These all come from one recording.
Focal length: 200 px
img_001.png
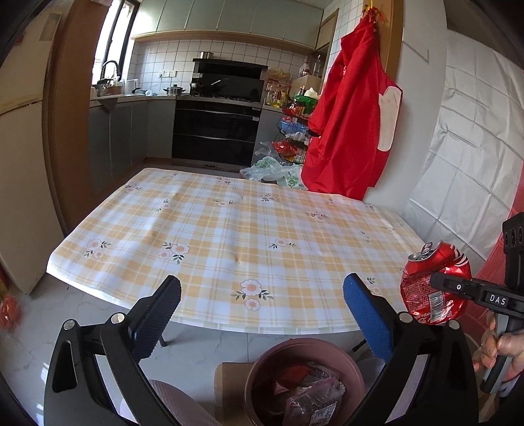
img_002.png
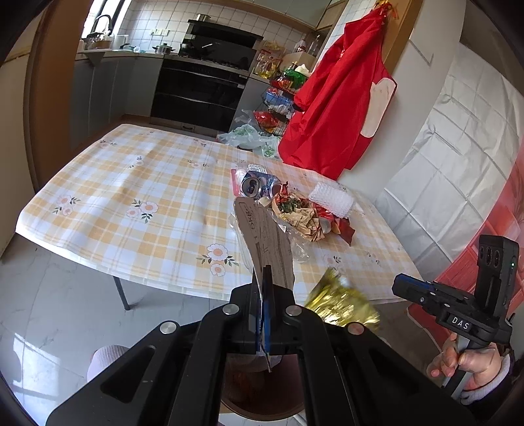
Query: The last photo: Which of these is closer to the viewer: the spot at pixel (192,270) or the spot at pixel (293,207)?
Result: the spot at pixel (192,270)
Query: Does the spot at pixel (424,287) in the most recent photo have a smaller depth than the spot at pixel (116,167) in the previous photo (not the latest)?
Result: yes
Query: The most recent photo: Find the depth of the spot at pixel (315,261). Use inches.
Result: about 17.2 in
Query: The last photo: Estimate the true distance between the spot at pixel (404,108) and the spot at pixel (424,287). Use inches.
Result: about 34.9 in
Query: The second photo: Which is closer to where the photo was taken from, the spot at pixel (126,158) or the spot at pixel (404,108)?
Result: the spot at pixel (126,158)
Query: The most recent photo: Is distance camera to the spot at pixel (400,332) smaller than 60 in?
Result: yes
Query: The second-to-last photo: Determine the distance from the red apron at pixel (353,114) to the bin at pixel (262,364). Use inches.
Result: about 32.7 in
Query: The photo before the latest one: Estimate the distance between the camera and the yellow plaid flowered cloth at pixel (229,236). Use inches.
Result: about 18.6 in
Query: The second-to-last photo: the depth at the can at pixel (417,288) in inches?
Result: about 6.9 in
